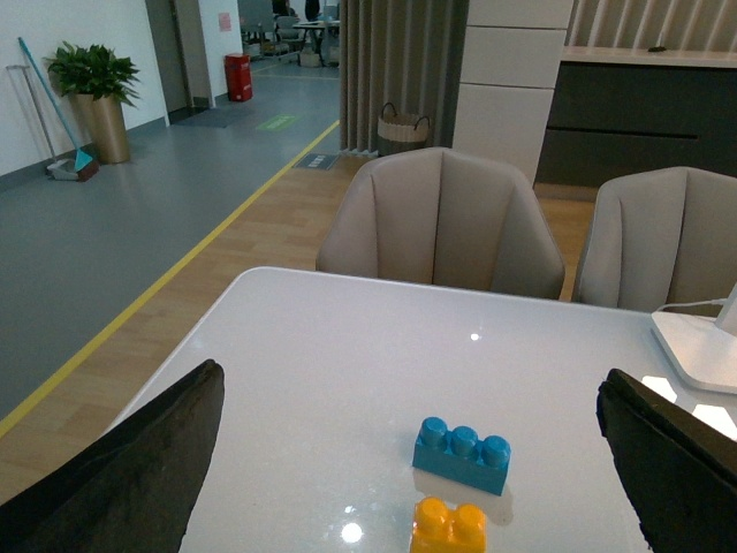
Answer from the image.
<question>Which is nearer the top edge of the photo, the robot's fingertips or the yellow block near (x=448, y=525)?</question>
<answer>The robot's fingertips are closer to the top edge than the yellow block near (x=448, y=525).</answer>
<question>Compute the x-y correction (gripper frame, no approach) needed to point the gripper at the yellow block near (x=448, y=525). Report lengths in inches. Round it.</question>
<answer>The gripper should go 2 inches to the right and 12 inches down.</answer>
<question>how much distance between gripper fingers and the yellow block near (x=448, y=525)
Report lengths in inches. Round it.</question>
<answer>About 13 inches straight-line.</answer>
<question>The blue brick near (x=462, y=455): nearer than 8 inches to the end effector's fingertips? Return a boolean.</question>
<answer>False</answer>
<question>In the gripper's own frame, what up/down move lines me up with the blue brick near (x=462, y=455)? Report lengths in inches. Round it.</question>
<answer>The TCP, moving up or down in the gripper frame to center on the blue brick near (x=462, y=455), needs to go 12 inches down.</answer>
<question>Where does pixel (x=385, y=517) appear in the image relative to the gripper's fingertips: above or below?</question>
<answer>In the image, pixel (x=385, y=517) is below the gripper's fingertips.</answer>
